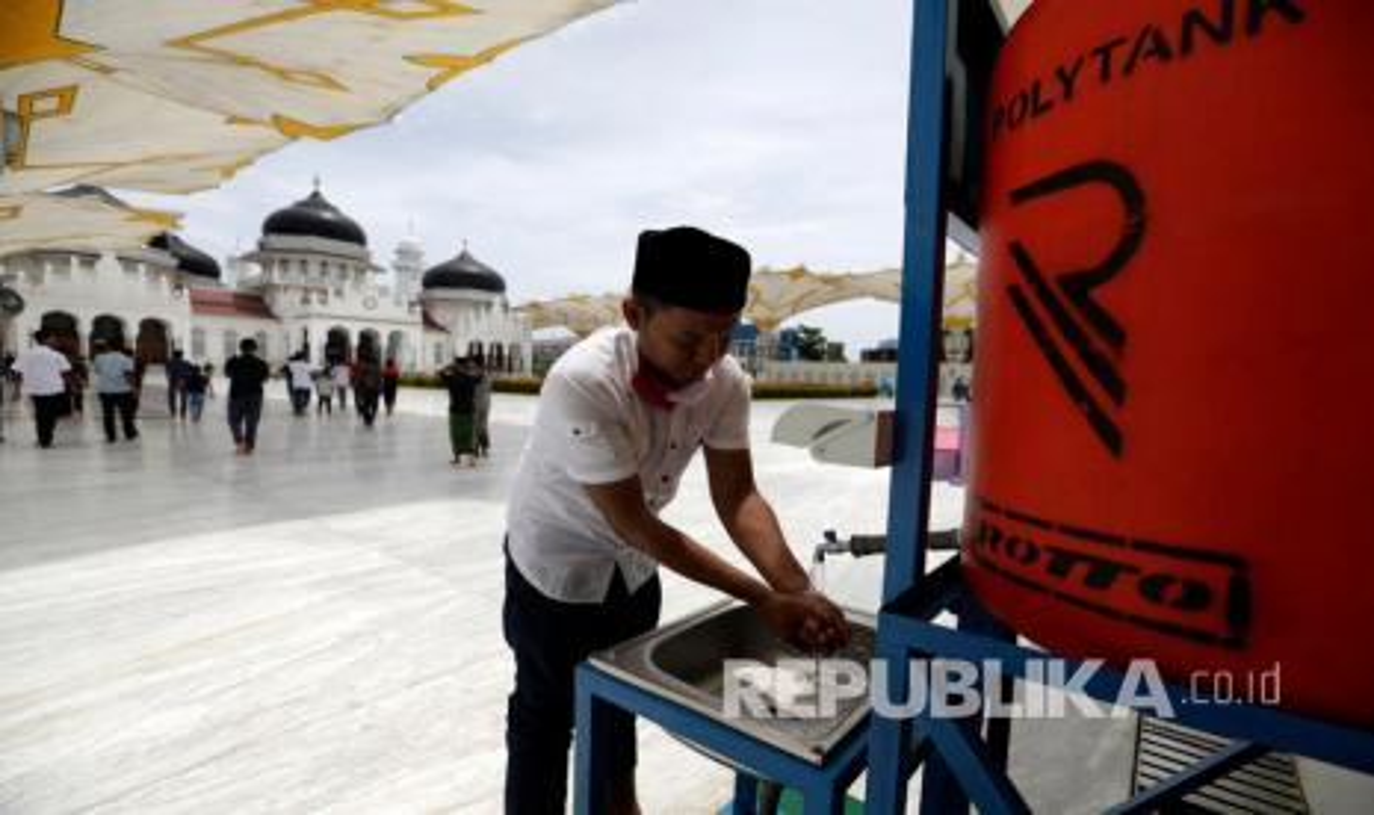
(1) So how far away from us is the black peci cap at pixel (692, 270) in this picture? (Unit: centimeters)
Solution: Its depth is about 123.3 cm.
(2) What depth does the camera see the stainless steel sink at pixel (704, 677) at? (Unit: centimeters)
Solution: I'd say 154.5 cm.
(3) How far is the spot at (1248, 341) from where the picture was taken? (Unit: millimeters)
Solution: About 730 mm.
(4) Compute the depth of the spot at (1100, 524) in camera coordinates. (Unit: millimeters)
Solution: Depth: 818 mm.
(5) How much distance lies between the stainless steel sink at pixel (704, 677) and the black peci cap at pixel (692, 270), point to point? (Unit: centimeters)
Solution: That's roughly 75.7 cm.
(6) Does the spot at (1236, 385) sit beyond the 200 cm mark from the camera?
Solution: No
